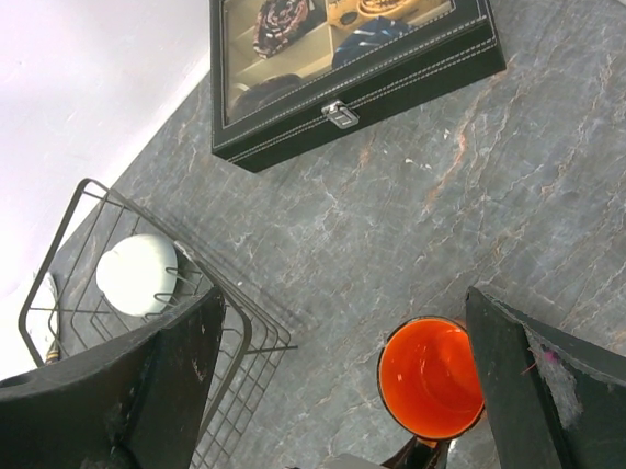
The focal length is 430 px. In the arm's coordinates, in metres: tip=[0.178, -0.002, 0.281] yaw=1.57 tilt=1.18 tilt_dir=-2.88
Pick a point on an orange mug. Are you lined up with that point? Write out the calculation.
Orange mug: at (428, 374)
Going straight down, the gripper lands at: (515, 326)
Offset right in the image ≈ -0.078 m
Offset up in the image ≈ -0.041 m
Image right, in the arm's axes = (cos(yaw), sin(yaw)) = (cos(1.57), sin(1.57)) = (0.001, 1.000)
Image up, in the arm's axes = (-sin(yaw), cos(yaw)) = (-1.000, 0.001)
Move = offset right · image right + offset up · image up = -0.078 · (0.001, 1.000) + (-0.041) · (-1.000, 0.001) = (0.041, -0.078) m
Goal = tip + move = (0.178, -0.002) + (0.041, -0.078) = (0.219, -0.080) m
Length of the move = √(0.041² + (-0.078)²) = 0.088 m
Lined up (within 0.02 m)? 0.088 ≥ 0.02, so no
